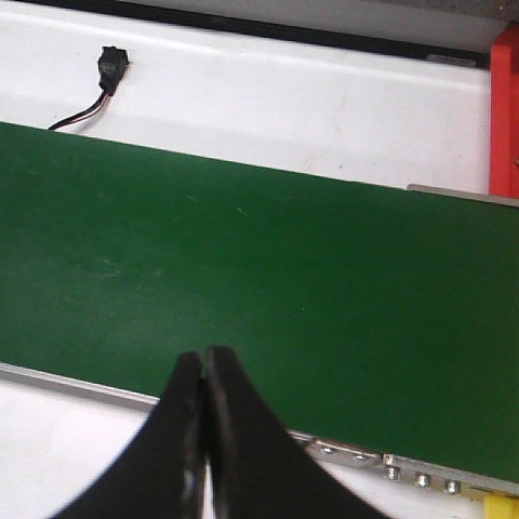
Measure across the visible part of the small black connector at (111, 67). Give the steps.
Real size ≈ 3.7 cm
Endpoints: (103, 89), (118, 49)
Size in pixels = √((118 − 103)² + (89 − 49)²) = 43 px
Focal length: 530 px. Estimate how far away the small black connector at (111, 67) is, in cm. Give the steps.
Depth = focal length × real size ÷ size in pixels = 530 × 3.7 ÷ 43 = 45.6 cm
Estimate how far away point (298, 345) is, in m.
0.279
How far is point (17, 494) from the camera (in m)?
0.316
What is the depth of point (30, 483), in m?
0.319
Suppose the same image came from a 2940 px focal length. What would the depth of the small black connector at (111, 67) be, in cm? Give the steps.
Depth = focal length × real size ÷ size in pixels = 2940 × 3.7 ÷ 43 = 253.0 cm
